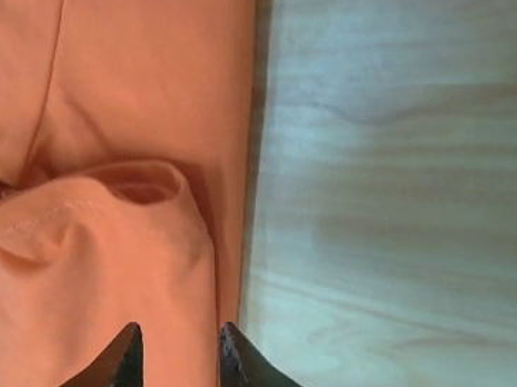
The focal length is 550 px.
Measure the sideways offset of the orange cloth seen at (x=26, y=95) from the jaws.
Answer:
4.8 centimetres to the left, approximately.
Along the line the hand is pointing, how far ahead of the fingertips does the orange cloth lie?
Answer:
Estimated 6.7 centimetres.
